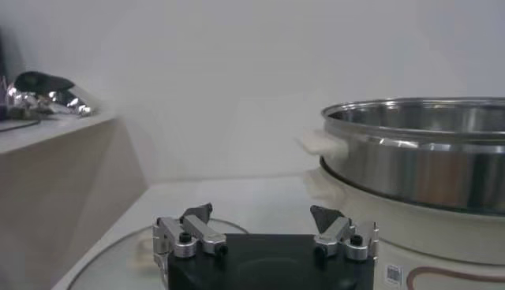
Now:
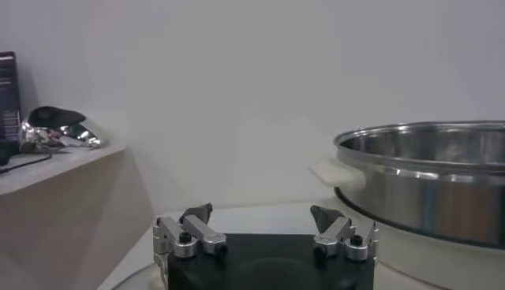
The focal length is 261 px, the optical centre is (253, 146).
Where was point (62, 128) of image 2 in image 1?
[51, 95]
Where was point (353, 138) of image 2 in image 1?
[340, 111]
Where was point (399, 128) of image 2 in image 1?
[387, 103]
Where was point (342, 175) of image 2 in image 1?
[326, 145]
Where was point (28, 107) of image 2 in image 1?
[14, 72]
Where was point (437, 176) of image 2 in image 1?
[417, 145]
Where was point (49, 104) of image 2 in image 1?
[36, 69]
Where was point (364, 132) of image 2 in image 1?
[353, 106]
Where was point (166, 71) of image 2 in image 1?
[158, 38]
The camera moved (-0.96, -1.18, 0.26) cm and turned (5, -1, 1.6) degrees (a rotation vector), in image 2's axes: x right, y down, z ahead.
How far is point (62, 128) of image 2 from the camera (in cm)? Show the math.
Same point in image 1: (51, 95)
Lens distortion: small
Without the rotation = (51, 95) rotated by (-5, 1, -1.6) degrees = (60, 124)
Parallax in y = 124 - 128 = -4 px, too small to triangulate
Estimated depth ~ 59.7 cm
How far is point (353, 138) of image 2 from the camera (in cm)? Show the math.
Same point in image 1: (340, 111)
Lens distortion: small
Without the rotation = (340, 111) rotated by (-5, 1, -1.6) degrees = (344, 131)
Parallax in x = 344 - 353 = -9 px, too small to triangulate
Estimated depth ~ 39.6 cm
